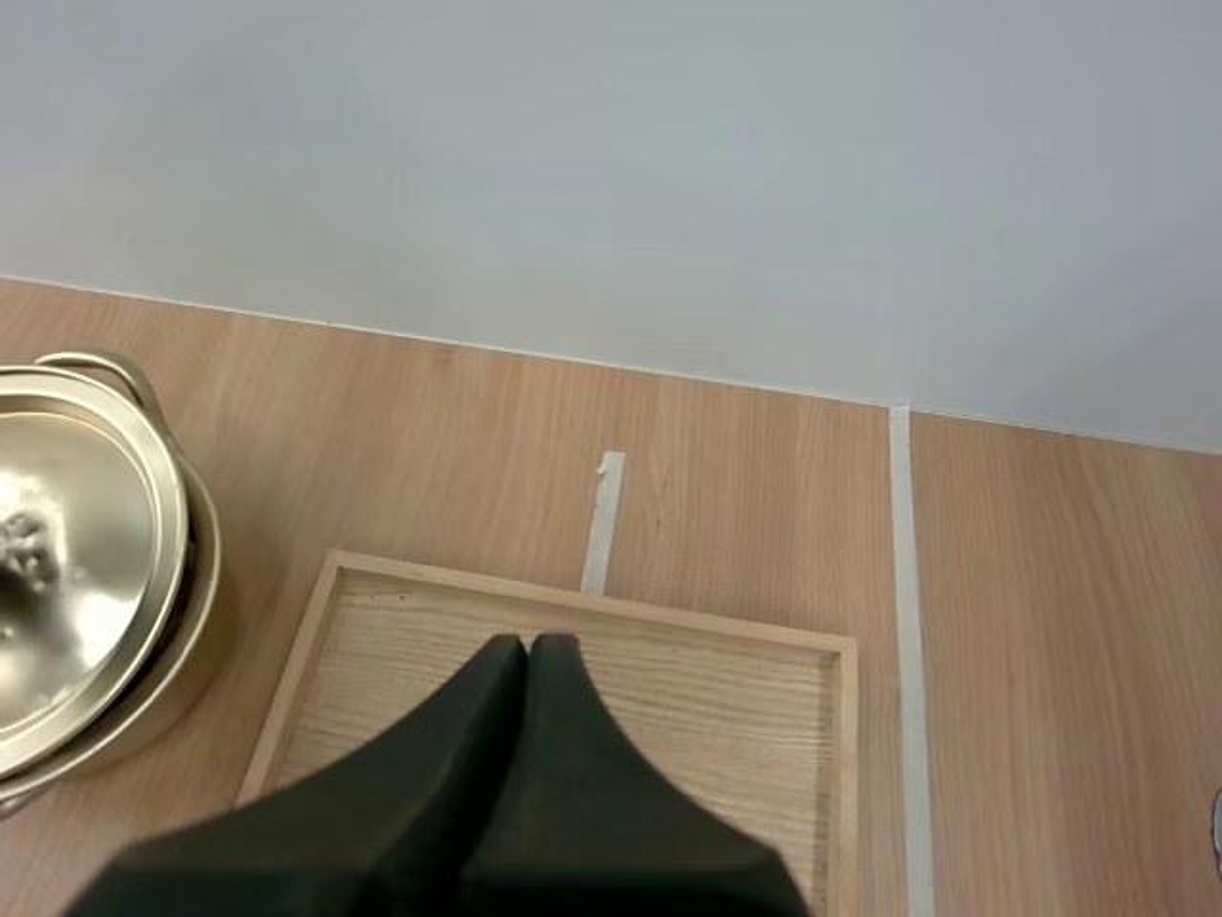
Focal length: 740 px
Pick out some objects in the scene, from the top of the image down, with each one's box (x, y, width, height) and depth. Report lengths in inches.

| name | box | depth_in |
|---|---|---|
| gold metal pot | [0, 352, 231, 466] | 11.5 |
| gold pot lid | [0, 367, 189, 409] | 12.4 |
| wooden tray | [239, 552, 618, 365] | 13.7 |

